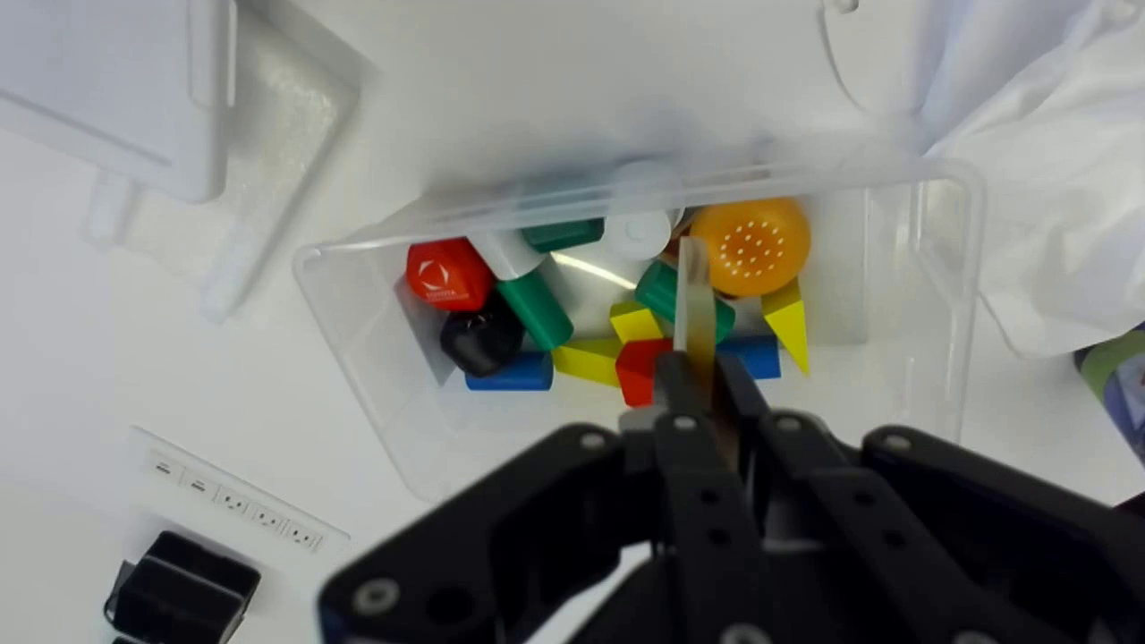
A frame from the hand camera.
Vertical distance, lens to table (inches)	14.9
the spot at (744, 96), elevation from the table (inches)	0.0
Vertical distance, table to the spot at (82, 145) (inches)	2.2
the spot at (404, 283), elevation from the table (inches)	1.9
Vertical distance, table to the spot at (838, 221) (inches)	0.0
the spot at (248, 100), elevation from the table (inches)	0.8
